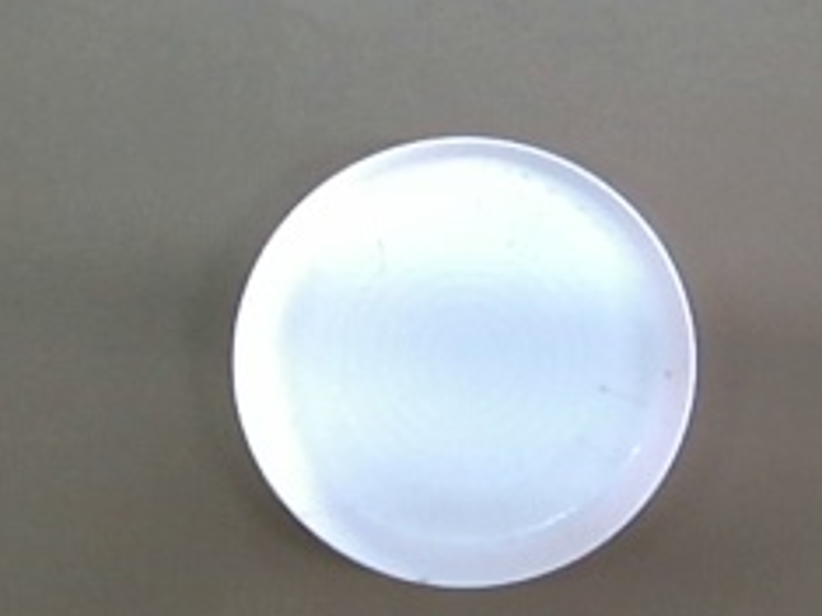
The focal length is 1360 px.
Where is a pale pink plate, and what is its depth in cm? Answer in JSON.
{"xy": [463, 362], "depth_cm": 56.0}
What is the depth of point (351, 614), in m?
0.583
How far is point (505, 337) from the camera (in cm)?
55.9
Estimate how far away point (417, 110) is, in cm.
54.0
